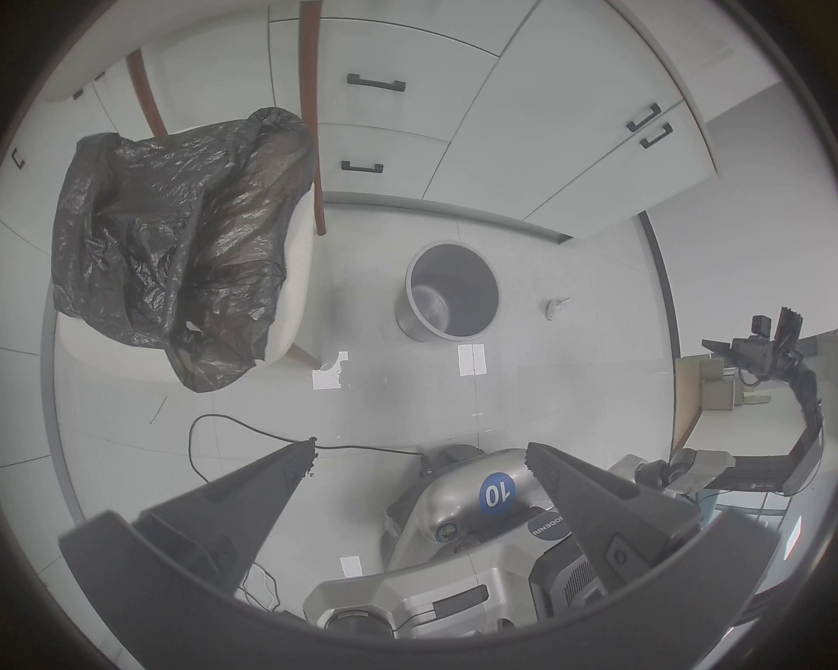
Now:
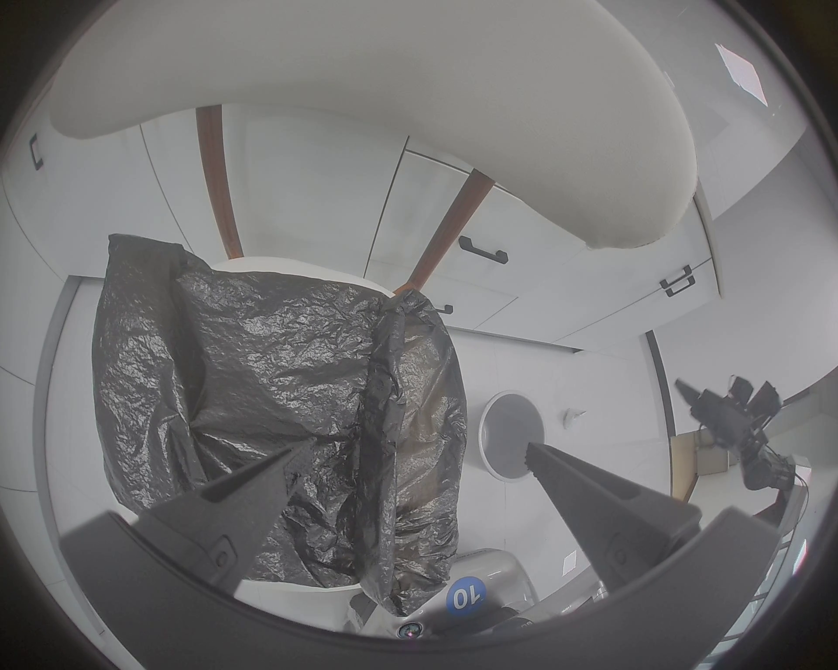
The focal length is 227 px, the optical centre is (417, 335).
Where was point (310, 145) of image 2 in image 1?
out of view
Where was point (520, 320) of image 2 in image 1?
[470, 181]
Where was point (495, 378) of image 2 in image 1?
hidden
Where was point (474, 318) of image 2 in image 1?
[416, 182]
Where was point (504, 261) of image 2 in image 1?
[402, 88]
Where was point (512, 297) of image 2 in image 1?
[444, 143]
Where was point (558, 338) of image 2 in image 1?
[529, 212]
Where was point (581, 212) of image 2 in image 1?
out of view
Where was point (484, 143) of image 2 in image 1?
out of view
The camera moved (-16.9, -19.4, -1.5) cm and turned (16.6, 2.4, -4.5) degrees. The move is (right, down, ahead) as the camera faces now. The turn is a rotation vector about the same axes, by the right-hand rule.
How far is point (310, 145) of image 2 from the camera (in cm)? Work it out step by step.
Match in image 1: out of view, so can't triangulate
Estimated depth ≈ 20.6 cm
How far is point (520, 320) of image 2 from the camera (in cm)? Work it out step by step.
Match in image 1: (470, 181)
Lens distortion: too large to triangulate
Estimated depth ≈ 65.9 cm
